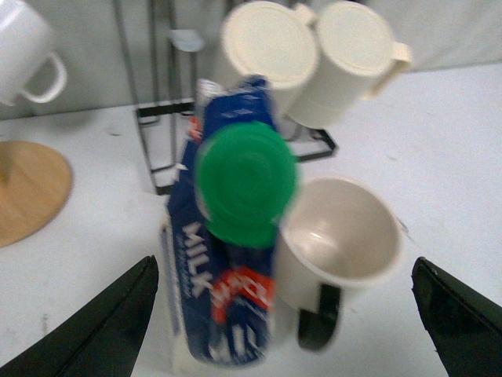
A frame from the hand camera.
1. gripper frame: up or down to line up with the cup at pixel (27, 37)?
up
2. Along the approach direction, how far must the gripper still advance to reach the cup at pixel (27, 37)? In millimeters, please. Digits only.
162
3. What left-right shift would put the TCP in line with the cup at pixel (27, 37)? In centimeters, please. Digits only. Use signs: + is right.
-16.3
